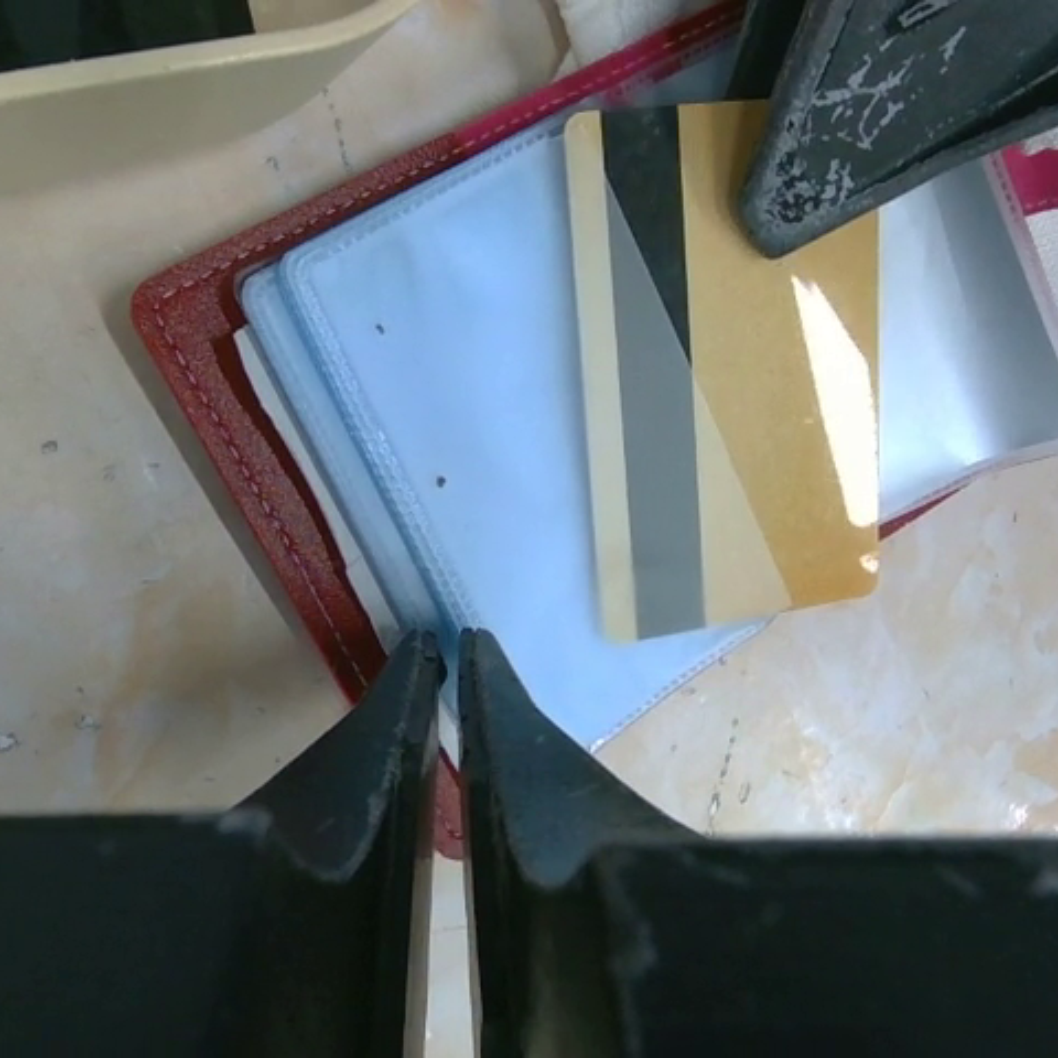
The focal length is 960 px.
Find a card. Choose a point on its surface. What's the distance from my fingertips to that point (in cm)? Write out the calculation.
Where the fingertips would meet: pixel (445, 653), depth ≈ 14.9 cm
Card: pixel (724, 331), depth ≈ 15.5 cm
Ahead = object depth - fingertip depth = 15.5 - 14.9 = 0.6 cm
Right of the fingertips ≈ 4.6 cm
Down from the fingertips ≈ -5.2 cm
Distance = √(ahead² + right² + down²) = √(0.6² + 4.6² + (-5.2)²) = 7.0 cm
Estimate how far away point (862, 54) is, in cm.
12.6
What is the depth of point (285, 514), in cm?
14.1
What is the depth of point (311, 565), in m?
0.143
